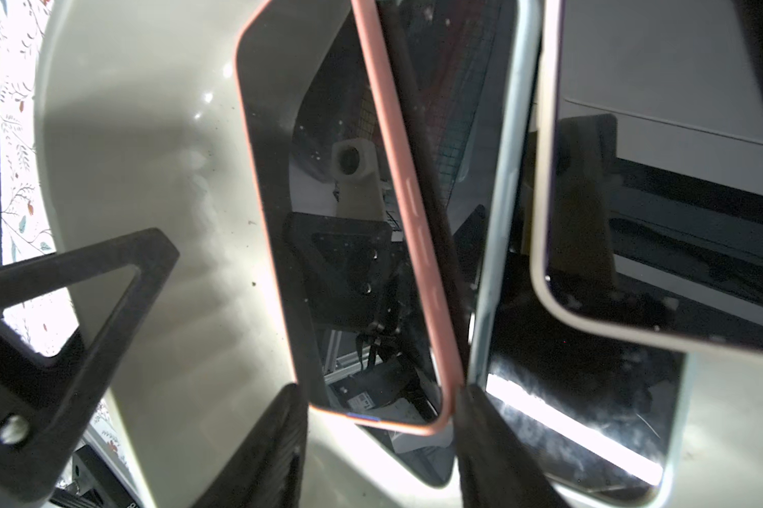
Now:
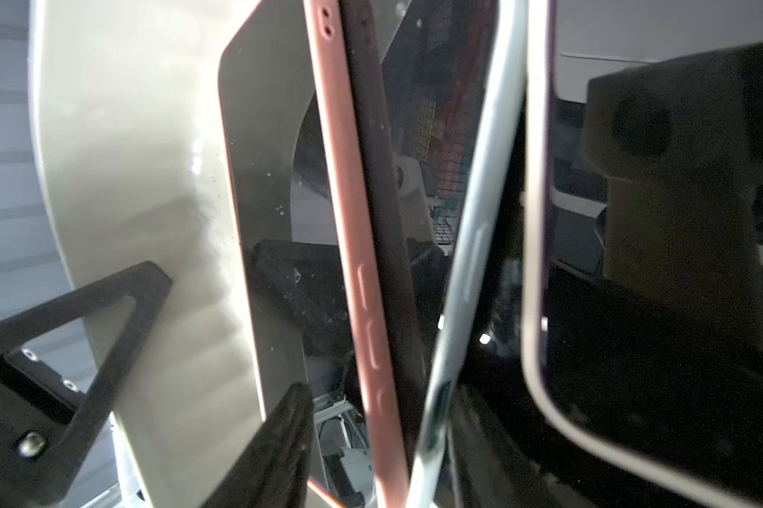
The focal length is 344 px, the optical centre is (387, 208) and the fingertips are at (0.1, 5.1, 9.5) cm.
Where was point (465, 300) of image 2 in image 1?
[502, 234]
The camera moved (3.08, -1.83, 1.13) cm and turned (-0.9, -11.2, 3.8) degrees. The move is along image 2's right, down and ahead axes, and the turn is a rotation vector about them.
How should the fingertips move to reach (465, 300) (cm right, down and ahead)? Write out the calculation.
Match in image 1: (502, 234)
Lens distortion: small
Corrected for the turn = (502, 234) rotated by (0.9, 11.2, -3.8) degrees = (584, 220)
Disparity in x = 584 - 465 = 119 px
Pixels from centre = 584 - 387 = 197 px
Depth = (focal length × move right - pixels from centre × move ahead) / disparity = (344 × 3.08 - 197 × 1.13) / 119 = (1059.52 - 222.61) / 119 = 836.91 / 119 = 7.0 cm
Right of the camera = (x - centre x) × depth / focal length = (465 - 387) × 7.0 / 344 = 1.6 cm
Down from the camera = (y - centre y) × depth / focal length = (300 - 208) × 7.0 / 344 = 1.9 cm
From the fingertips = (right, down, depth) - fingertips = (1.6, 1.9, 7.0) - (0.1, 5.1, 9.5) = (1.5, -3.2, -2.5) cm
Between the fingers? no
